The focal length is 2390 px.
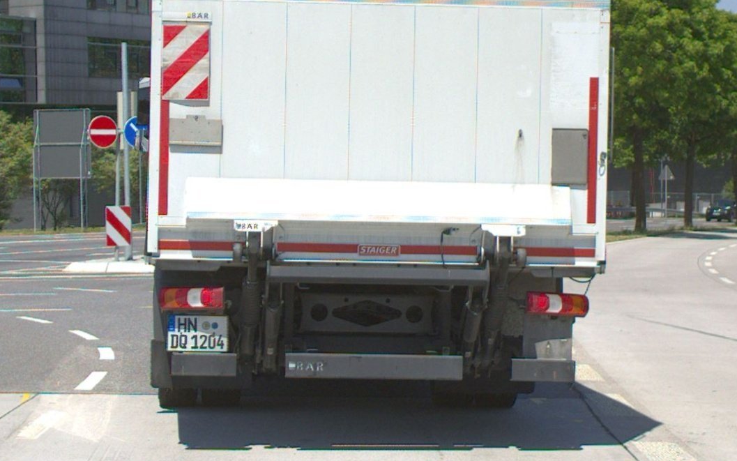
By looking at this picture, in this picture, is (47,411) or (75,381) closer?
(47,411)

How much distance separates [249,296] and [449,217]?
2696 mm

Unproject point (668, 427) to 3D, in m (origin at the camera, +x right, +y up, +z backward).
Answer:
(1.88, -1.23, -15.06)

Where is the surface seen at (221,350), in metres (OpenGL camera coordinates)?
(-0.79, -0.64, -12.88)

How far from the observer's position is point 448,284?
41.9 feet

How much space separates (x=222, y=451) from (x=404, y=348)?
1170 mm

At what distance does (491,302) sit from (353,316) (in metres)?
1.91

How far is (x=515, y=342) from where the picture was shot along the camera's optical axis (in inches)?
516

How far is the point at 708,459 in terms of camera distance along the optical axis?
1339 cm

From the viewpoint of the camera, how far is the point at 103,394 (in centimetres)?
1666

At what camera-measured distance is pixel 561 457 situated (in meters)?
13.3

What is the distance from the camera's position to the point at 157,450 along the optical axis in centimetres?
1338

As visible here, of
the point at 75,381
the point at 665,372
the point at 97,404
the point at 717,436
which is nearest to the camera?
the point at 717,436

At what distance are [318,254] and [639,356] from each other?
9.21 m

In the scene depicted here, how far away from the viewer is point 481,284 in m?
12.8

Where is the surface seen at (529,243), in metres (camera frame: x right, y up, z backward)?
(0.85, -0.07, -12.68)

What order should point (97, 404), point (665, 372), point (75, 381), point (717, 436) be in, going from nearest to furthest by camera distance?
1. point (717, 436)
2. point (97, 404)
3. point (75, 381)
4. point (665, 372)

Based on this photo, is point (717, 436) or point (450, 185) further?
point (717, 436)

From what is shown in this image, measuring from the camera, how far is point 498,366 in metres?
13.2

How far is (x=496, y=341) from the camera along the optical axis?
13.0m

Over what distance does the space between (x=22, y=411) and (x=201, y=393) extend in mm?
1284

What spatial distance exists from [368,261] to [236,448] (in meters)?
1.53

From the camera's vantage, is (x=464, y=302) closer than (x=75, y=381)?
Yes
